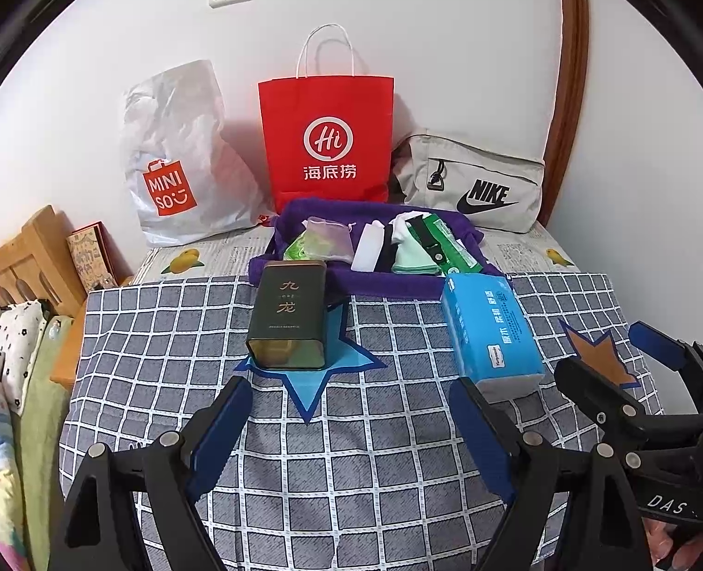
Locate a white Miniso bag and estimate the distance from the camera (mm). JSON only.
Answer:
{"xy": [179, 158], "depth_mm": 352}

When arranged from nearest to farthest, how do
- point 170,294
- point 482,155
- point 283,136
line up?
point 170,294, point 283,136, point 482,155

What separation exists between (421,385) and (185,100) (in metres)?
0.51

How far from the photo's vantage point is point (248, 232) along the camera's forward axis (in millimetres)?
515

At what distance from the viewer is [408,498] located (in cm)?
20.6

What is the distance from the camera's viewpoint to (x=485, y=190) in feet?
1.64

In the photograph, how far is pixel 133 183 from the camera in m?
0.38

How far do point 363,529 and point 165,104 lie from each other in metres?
0.57

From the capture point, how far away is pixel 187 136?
34.2 centimetres

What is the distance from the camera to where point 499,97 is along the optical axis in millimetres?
511

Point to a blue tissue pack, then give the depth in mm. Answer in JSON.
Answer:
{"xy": [492, 331], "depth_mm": 280}

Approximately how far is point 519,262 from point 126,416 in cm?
66.6

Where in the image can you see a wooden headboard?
[26,264]

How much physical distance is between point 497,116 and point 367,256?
0.54 m

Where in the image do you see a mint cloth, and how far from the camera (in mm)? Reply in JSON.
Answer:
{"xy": [413, 259], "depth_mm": 416}

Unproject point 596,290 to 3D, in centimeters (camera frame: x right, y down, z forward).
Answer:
(47.8, -0.1, 40.5)

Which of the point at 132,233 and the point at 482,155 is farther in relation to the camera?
the point at 132,233

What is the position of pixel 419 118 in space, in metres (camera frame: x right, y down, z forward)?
(0.153, -0.379, 0.553)

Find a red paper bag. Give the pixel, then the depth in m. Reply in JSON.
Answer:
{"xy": [327, 139], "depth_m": 0.454}

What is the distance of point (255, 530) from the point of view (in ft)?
0.56

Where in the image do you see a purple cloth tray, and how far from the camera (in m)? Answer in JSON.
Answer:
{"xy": [379, 285], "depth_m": 0.380}

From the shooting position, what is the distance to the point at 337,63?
45.2 centimetres
